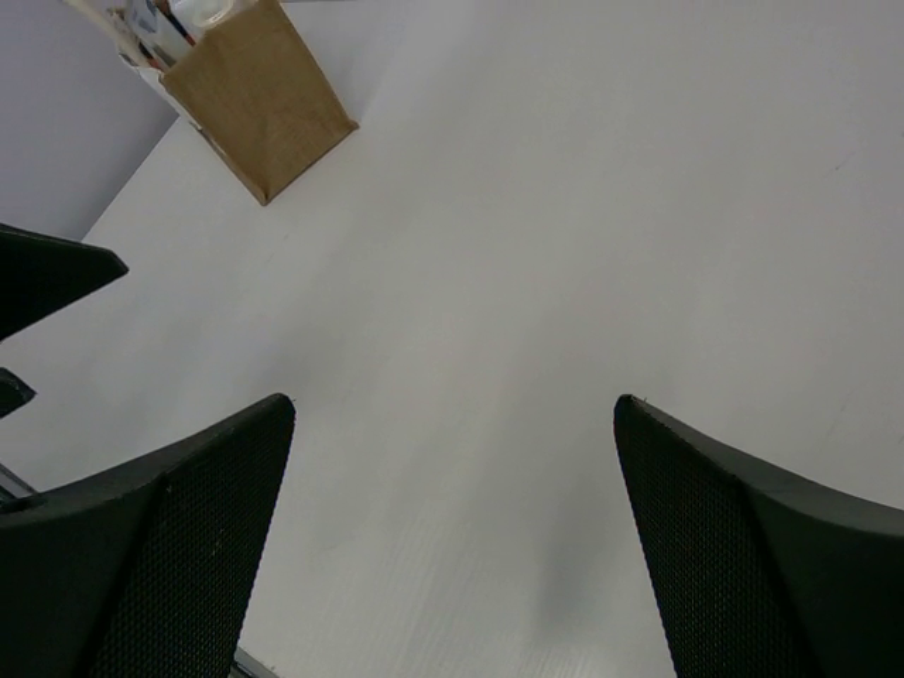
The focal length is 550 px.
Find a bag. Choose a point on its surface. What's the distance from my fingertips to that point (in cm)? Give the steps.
Where the fingertips would meet: pixel (453, 406), depth ≈ 14.9 cm
Bag: pixel (259, 98), depth ≈ 53.6 cm
Forward = object depth − fingertip depth = 53.6 − 14.9 = 38.7 cm
Right of the fingertips ≈ -19.4 cm
Down from the fingertips ≈ -25.7 cm
Distance = √(forward² + right² + down²) = √(38.7² + (-19.4)² + (-25.7)²) = 50.3 cm
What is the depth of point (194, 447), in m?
0.107
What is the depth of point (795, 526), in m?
0.068
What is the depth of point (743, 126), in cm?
45.4
